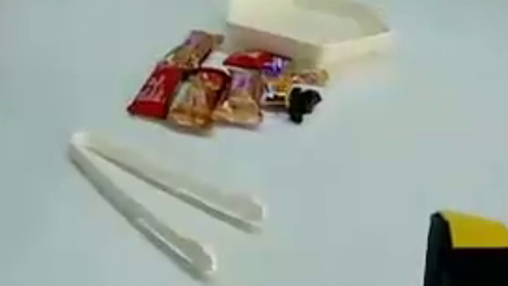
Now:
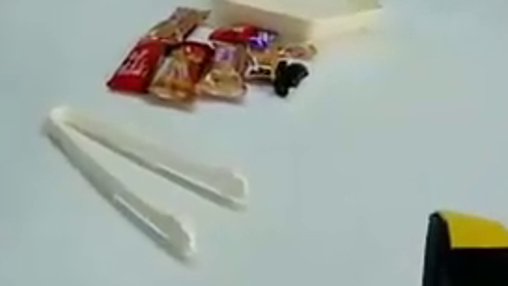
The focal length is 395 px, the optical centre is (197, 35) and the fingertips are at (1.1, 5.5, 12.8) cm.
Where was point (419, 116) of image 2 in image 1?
[426, 140]
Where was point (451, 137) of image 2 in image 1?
[456, 160]
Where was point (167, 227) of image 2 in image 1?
[190, 251]
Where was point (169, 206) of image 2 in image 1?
[192, 230]
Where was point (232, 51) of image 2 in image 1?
[248, 78]
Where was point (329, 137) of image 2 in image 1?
[342, 162]
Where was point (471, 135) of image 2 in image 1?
[476, 158]
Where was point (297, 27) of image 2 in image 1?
[309, 52]
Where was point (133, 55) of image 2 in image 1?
[152, 80]
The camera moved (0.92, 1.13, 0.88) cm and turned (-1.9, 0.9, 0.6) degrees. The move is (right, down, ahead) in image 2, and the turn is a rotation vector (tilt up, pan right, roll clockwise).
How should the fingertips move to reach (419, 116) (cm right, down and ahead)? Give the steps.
Match in image 1: (426, 140)
Lens distortion: too large to triangulate
Depth by eye ≈ 26.8 cm
Right of the camera ≈ 17.3 cm
Down from the camera ≈ 6.3 cm
From the fingertips = (right, down, depth) - fingertips = (17.3, 6.3, 26.8) - (1.1, 5.5, 12.8) = (16.2, 0.8, 14.0) cm
Between the fingers? no
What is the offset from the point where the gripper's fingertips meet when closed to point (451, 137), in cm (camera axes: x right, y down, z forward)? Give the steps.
Match in image 1: (456, 160)
Lens distortion: too large to triangulate
Depth by eye ≈ 24.1 cm
Right of the camera ≈ 18.8 cm
Down from the camera ≈ 7.5 cm
From the fingertips = (right, down, depth) - fingertips = (18.8, 7.5, 24.1) - (1.1, 5.5, 12.8) = (17.7, 2.0, 11.3) cm
Between the fingers? no
